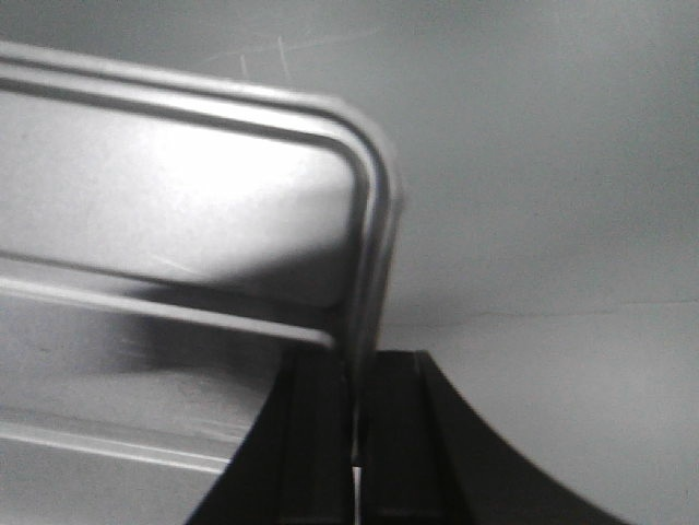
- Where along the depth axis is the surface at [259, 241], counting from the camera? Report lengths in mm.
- 125 mm.
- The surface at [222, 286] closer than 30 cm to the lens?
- Yes.
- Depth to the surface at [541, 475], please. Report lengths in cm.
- 7.3 cm.
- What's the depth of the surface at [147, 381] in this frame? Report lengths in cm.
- 13.2 cm.
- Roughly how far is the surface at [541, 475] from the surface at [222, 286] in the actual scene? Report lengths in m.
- 0.081 m.
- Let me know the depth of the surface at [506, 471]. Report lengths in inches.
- 2.9 in.
